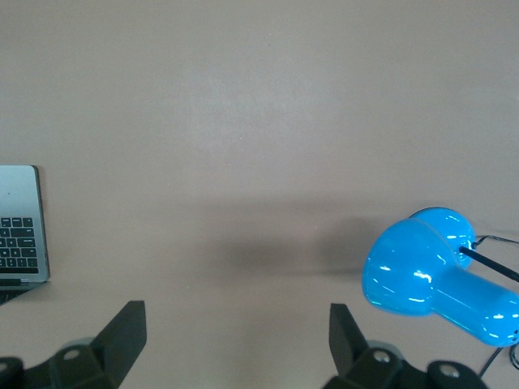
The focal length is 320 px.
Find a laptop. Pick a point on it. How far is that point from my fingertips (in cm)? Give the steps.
Where the fingertips would meet: pixel (240, 310), depth ~ 16.4 cm
Laptop: pixel (20, 227), depth ~ 54.8 cm
Forward = object depth - fingertip depth = 54.8 - 16.4 = 38.4 cm
Right of the fingertips ~ -41.4 cm
Down from the fingertips ~ -0.4 cm
Distance = sqrt(forward**2 + right**2 + down**2) = sqrt(38.4**2 + (-41.4)**2 + (-0.4)**2) = 56.5 cm
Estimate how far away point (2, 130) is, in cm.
53.2
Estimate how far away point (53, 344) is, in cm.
59.2
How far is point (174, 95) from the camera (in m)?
0.523
